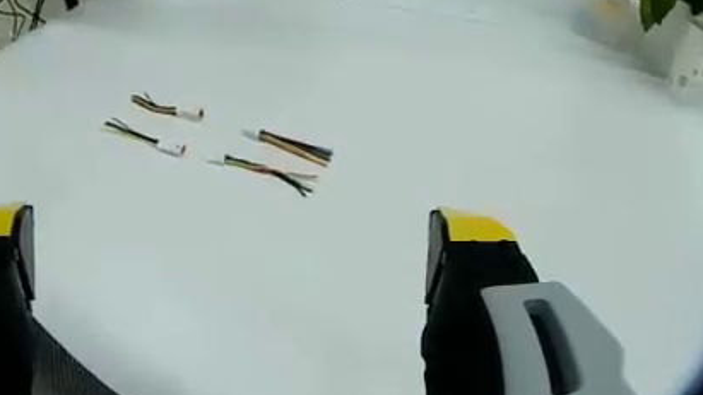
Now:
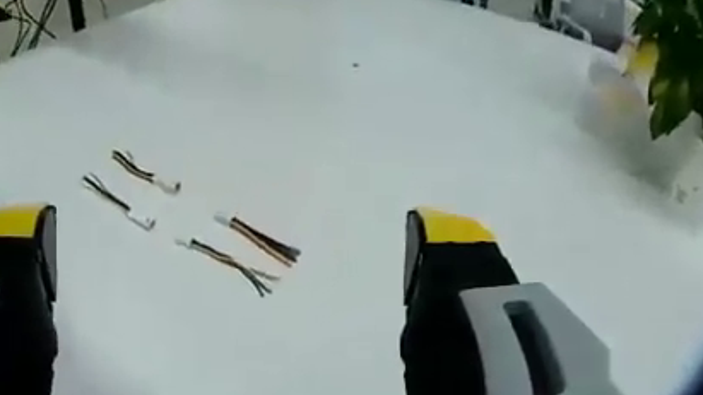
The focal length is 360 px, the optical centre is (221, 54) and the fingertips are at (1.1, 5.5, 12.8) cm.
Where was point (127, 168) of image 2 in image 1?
[148, 108]
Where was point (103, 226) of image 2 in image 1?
[132, 160]
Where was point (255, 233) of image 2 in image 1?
[286, 141]
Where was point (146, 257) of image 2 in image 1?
[179, 178]
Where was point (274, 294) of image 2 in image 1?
[315, 193]
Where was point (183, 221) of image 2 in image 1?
[213, 142]
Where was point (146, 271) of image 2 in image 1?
[183, 192]
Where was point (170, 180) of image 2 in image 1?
[192, 109]
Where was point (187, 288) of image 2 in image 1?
[228, 200]
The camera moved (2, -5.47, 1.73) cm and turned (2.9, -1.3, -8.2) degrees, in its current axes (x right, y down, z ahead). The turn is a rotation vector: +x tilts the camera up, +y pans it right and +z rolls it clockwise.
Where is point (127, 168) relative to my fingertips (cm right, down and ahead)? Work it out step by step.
Same point in image 1: (148, 108)
Lens distortion: too large to triangulate
Depth ≈ 35.5 cm
Right of the camera ≈ -9.8 cm
Down from the camera ≈ 12.0 cm
From the fingertips = (right, down, depth) − fingertips = (-9.8, 12.0, 35.5) − (1.1, 5.5, 12.8) = (-10.9, 6.5, 22.7) cm
If I closed now, would that point be between the fingertips? no
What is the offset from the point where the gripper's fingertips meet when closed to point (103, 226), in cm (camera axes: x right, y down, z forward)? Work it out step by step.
Same point in image 1: (132, 160)
Lens distortion: too large to triangulate
Depth ≈ 28.5 cm
Right of the camera ≈ -10.6 cm
Down from the camera ≈ 15.5 cm
From the fingertips = (right, down, depth) − fingertips = (-10.6, 15.5, 28.5) − (1.1, 5.5, 12.8) = (-11.7, 10.0, 15.7) cm
If I closed now, would that point be between the fingertips? no
